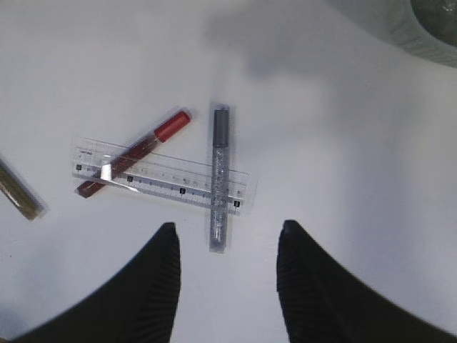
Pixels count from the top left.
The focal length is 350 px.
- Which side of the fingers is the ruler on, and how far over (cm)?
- left 3.9 centimeters
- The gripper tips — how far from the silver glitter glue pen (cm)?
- 18.7 centimeters
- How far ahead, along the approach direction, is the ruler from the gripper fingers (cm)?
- 17.9 centimeters
